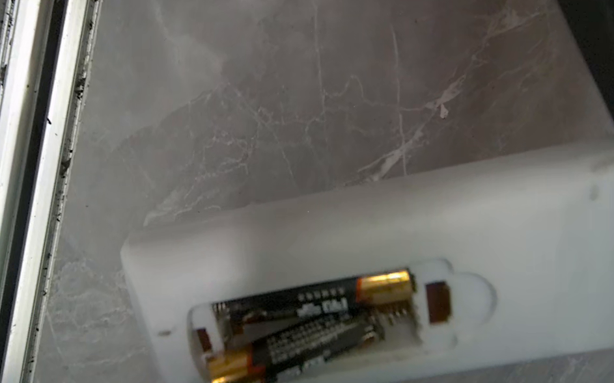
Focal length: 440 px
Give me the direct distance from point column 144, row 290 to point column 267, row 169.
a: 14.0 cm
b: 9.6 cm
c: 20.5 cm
a
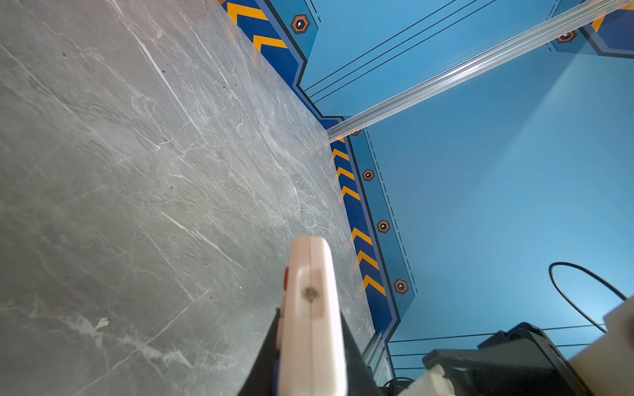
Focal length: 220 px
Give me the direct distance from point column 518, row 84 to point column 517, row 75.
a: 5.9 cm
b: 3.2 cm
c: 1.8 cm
b
